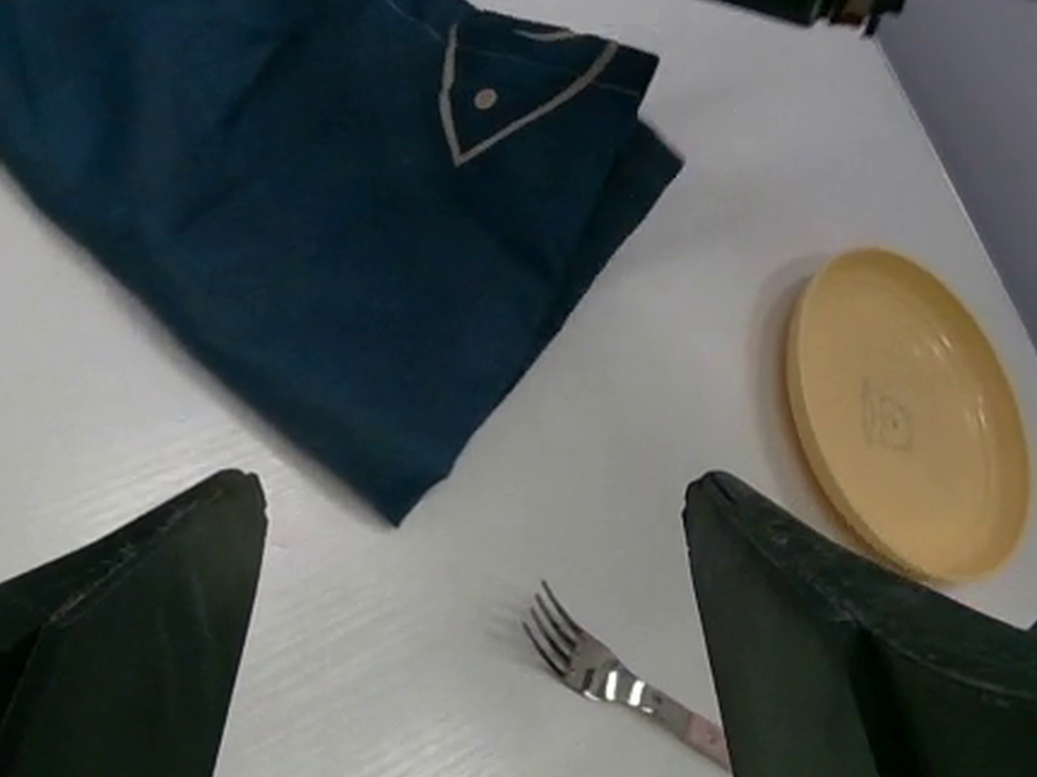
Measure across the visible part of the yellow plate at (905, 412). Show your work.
Real span ≈ 19.3 cm
Edge pixels: (831, 266), (984, 574)
Span in the image = √((984 − 831)² + (574 − 266)²) = 344 px
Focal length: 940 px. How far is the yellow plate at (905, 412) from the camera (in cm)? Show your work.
Distance = focal length × real span / span in the image = 940 × 19.3 / 344 = 52.7 cm
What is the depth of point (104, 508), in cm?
31.2
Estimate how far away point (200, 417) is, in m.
0.339
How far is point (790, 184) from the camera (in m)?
0.577
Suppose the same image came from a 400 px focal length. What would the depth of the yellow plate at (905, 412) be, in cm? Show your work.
Distance = focal length × real span / span in the image = 400 × 19.3 / 344 = 22.4 cm
